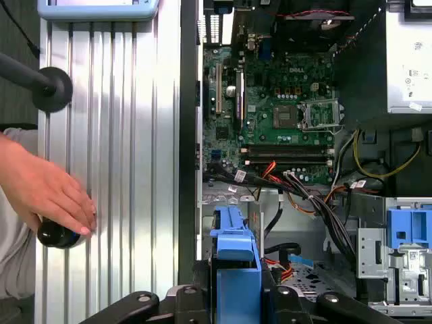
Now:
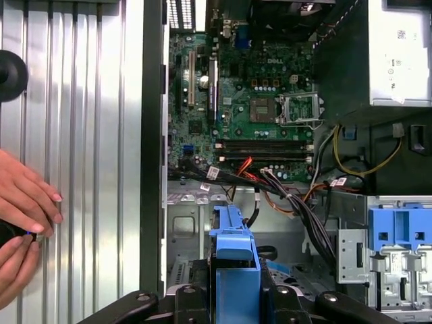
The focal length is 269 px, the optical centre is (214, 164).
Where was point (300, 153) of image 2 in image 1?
[320, 157]
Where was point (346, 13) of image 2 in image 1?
[365, 25]
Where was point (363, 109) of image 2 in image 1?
[381, 115]
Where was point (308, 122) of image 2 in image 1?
[329, 127]
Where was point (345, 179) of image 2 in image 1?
[364, 181]
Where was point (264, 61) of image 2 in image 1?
[286, 70]
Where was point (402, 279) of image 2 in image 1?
[420, 275]
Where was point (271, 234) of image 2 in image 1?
[294, 233]
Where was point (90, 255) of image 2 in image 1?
[127, 250]
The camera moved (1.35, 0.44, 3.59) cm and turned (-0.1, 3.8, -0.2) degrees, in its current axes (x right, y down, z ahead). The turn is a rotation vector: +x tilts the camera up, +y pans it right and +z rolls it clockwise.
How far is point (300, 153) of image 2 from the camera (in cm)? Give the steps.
Same point in image 1: (320, 157)
Lens distortion: small
With the camera's turn undone = (320, 157) rotated by (0.1, -3.8, 0.2) degrees = (300, 157)
Shift in y = 157 − 153 = 4 px, too small to triangulate
Estimated depth ≈ 43.7 cm
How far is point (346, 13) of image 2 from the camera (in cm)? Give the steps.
Same point in image 1: (365, 25)
Lens distortion: small
With the camera's turn undone = (365, 25) rotated by (0.1, -3.8, 0.2) degrees = (343, 30)
Shift in y = 30 − 13 = 17 px
Pixels from centre = 30 − 164 = -134 px
Depth = (focal length × move down − pixels from centre × move ahead) ÷ shift = (269 × 0.44 − (-134) × 3.59) ÷ 17 = (118.36 − (-481.06)) ÷ 17 = 599.42 ÷ 17 = 35.3 cm
